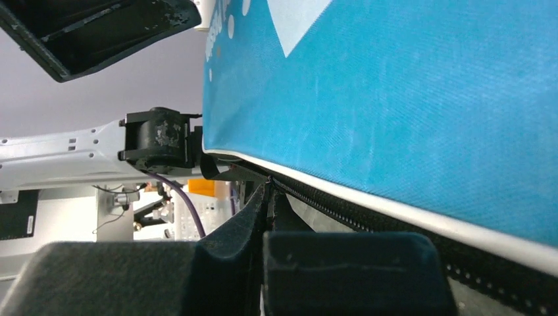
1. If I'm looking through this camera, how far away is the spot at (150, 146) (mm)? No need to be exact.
366
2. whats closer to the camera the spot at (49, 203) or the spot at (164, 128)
spot at (164, 128)
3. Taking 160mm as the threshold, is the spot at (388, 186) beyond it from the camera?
No.
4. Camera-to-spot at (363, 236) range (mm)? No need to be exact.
34
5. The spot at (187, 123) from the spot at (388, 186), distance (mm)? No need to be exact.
387
